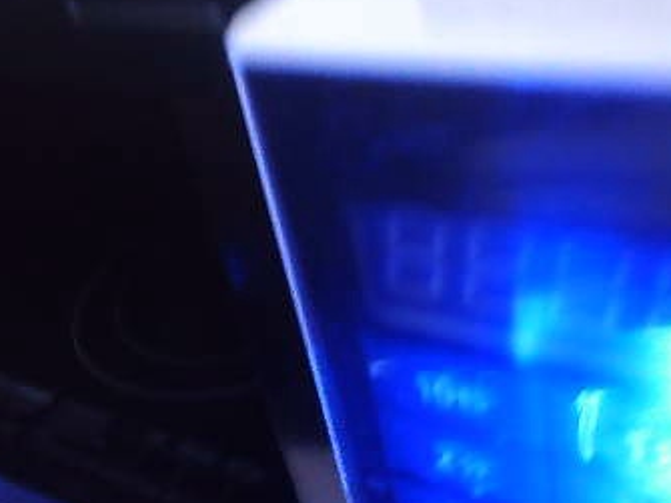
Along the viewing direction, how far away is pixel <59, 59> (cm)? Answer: 20 centimeters
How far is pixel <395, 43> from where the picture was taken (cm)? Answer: 11 centimeters
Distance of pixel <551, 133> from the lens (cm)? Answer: 11 centimeters
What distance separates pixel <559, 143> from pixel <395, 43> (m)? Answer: 0.02 meters
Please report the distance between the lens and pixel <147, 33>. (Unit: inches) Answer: 7 inches
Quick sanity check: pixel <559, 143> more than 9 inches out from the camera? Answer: No
